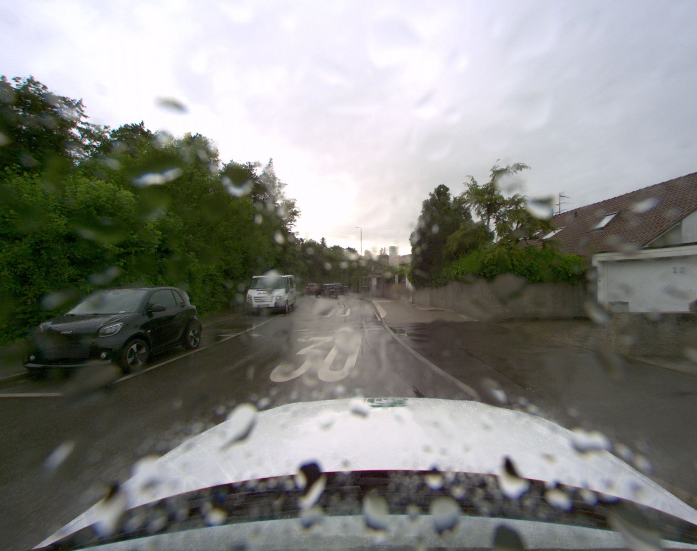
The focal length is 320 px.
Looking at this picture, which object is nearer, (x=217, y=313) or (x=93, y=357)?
(x=93, y=357)

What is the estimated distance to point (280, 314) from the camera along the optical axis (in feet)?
51.9

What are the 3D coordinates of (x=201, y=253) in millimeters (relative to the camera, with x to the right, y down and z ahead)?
(-7624, -1106, 17514)

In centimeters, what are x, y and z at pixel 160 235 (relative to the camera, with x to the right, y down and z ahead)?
(-627, -133, 1141)

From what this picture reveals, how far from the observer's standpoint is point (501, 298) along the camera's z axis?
10.8m

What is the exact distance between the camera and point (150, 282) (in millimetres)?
11921

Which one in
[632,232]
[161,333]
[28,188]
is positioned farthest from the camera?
[632,232]

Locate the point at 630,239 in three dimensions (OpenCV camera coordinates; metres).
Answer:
(11.08, -1.41, 11.37)

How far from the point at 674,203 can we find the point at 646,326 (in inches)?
417

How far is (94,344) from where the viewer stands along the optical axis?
586 centimetres

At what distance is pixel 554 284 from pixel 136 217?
48.4ft

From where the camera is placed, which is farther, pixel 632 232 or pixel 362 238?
pixel 362 238

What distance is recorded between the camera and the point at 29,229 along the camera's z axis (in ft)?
27.3

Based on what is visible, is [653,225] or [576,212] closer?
[653,225]

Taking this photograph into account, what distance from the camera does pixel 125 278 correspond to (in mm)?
10158

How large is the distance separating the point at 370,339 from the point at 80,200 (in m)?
9.23

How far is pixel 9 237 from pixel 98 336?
5934mm

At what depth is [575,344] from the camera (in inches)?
256

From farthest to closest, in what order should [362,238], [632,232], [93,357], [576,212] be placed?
[362,238] → [576,212] → [632,232] → [93,357]

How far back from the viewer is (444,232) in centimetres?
1319

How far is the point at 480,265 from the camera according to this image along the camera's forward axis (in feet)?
34.6

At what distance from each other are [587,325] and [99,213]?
1479 cm

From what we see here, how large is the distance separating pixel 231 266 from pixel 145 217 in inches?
223
